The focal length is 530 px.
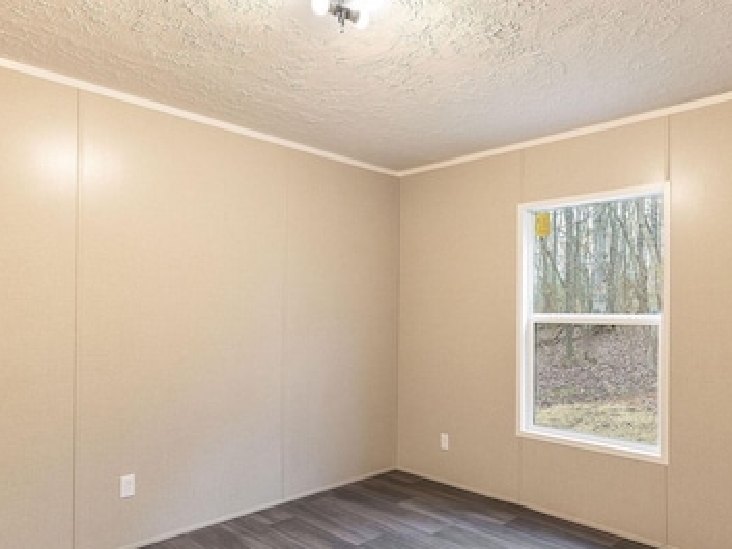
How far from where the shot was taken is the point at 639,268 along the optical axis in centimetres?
314

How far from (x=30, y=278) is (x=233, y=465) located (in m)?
1.60

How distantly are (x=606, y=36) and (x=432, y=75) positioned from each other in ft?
2.67

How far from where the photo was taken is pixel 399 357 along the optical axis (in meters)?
4.43

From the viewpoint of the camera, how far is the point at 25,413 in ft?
8.62

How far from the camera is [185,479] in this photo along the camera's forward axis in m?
3.15

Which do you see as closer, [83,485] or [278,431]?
[83,485]

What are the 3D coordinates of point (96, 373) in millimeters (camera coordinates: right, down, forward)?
(-1427, 546, 2862)

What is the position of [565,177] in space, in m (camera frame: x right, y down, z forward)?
(1.31, -0.62, 3.44)

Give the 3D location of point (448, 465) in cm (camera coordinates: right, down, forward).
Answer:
(65, 150, 398)

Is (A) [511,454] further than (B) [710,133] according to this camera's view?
Yes

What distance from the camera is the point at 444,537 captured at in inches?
120

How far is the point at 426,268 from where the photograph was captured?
4.27 metres

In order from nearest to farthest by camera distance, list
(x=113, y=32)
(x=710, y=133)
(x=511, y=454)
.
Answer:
1. (x=113, y=32)
2. (x=710, y=133)
3. (x=511, y=454)

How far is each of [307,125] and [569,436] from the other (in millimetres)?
2641

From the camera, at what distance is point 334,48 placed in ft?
8.07

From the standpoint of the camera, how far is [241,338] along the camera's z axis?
348cm

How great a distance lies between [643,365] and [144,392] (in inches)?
116

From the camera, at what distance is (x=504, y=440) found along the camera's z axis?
143 inches

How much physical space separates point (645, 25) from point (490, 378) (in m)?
2.38

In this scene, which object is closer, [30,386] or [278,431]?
[30,386]

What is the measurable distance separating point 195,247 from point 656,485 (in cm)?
306

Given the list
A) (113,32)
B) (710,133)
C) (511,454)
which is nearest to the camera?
(113,32)
